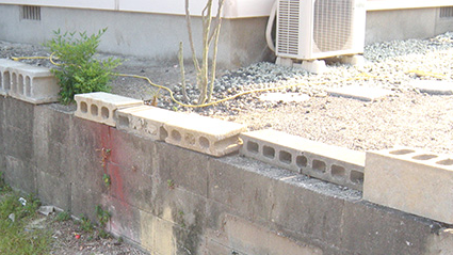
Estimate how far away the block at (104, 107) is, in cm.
438.1
